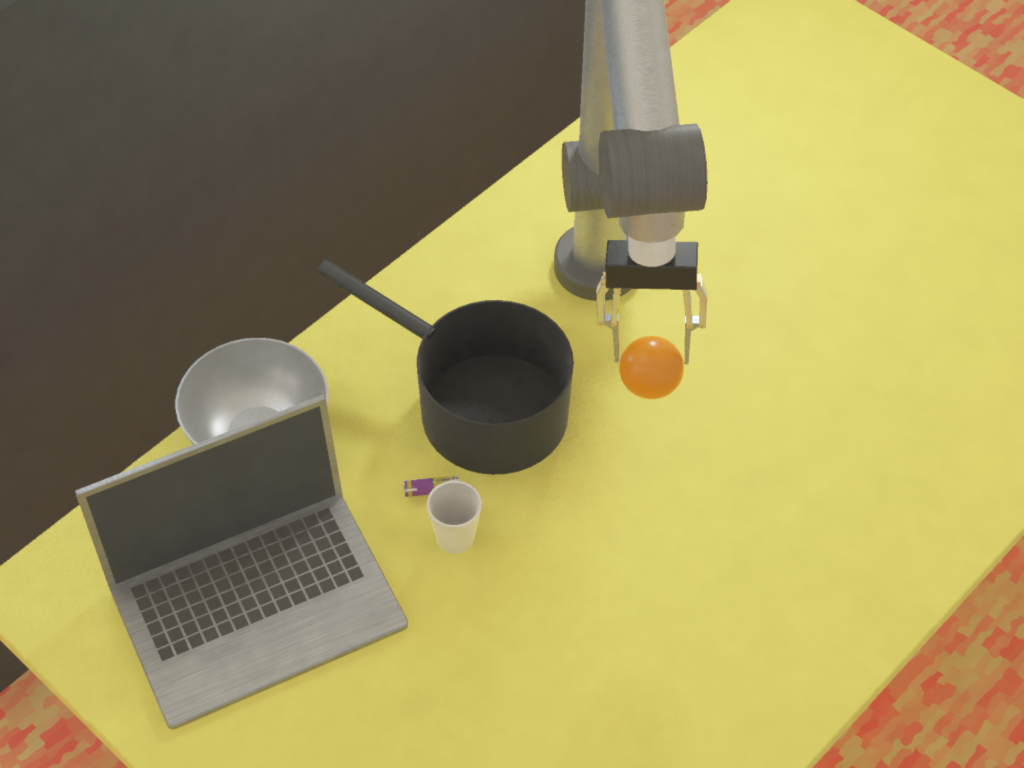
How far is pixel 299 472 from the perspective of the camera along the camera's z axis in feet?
7.30

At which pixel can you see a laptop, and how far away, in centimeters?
(239,563), 223.6 centimeters

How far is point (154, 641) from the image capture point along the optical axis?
217.0 centimetres

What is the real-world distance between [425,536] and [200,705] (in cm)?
35.2

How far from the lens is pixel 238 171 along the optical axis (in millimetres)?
2655

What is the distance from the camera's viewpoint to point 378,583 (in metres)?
2.22

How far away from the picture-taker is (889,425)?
7.818 ft

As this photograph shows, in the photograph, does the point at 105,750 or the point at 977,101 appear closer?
the point at 977,101

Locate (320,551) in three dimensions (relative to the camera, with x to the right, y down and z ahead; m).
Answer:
(-0.238, 0.208, 2.247)

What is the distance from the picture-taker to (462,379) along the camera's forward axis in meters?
2.42

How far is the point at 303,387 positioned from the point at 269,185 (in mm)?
482

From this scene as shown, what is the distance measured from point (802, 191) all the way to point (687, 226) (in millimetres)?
184

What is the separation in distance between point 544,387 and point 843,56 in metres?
0.79

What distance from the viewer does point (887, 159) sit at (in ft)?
8.75

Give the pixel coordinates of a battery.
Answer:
(425, 485)

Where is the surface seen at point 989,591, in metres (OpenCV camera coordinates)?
(0.823, 0.358, 3.120)

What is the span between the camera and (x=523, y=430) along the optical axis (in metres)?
2.26

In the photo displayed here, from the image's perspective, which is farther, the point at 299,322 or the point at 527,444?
the point at 299,322

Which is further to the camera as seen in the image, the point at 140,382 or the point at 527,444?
the point at 140,382
